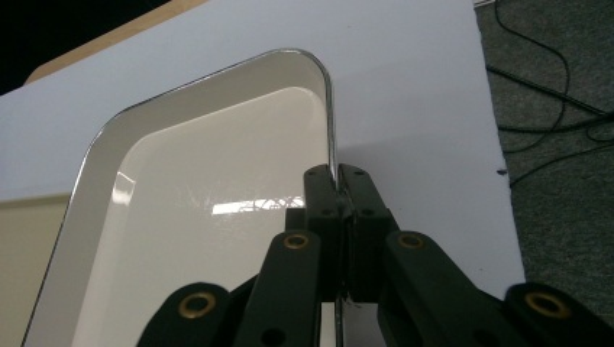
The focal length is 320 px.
From the camera's point of view, is the spot at pixel [42, 126] or the spot at pixel [458, 120] farther away? the spot at pixel [42, 126]
Looking at this photo, what's the depth of the white dish @ [196, 190]? 19.6 centimeters
In terms of distance from the camera, does the spot at pixel [352, 266] exceed the spot at pixel [86, 97]? no
